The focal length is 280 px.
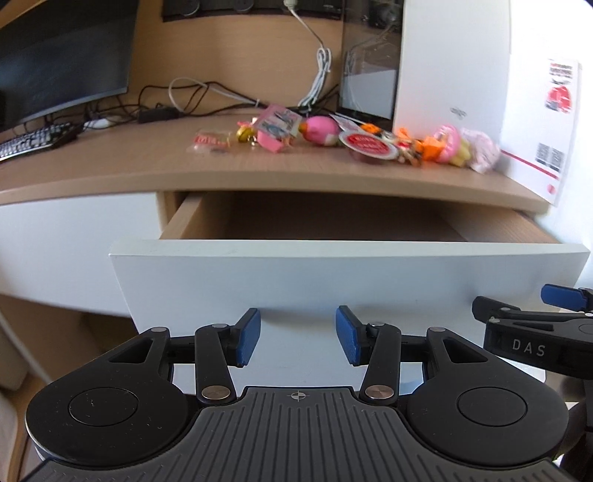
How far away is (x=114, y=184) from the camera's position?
0.210 m

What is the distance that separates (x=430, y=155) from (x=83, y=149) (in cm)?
52.8

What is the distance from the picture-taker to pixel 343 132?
10.64 inches

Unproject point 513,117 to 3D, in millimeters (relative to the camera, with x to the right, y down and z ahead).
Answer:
(342, -204, 304)

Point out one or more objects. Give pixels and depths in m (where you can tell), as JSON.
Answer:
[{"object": "wooden tabletop", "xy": [111, 167], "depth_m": 0.230}, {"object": "keyboard", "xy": [26, 143]}]

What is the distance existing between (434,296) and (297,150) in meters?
0.204

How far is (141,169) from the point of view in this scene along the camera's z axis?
0.217 metres

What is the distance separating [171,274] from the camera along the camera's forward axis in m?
0.126

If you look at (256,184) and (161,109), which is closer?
(256,184)

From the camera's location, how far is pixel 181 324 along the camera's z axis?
0.141m

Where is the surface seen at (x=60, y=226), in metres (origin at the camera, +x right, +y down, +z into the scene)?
(-0.263, -0.022, 0.223)

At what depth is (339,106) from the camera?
0.656 metres

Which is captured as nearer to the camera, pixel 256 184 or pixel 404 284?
pixel 404 284

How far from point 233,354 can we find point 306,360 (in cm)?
7.7

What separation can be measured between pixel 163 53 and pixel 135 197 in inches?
25.85

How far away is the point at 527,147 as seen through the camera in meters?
0.286

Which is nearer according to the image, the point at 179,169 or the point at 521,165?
the point at 179,169

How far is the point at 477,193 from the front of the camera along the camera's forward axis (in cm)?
24.4
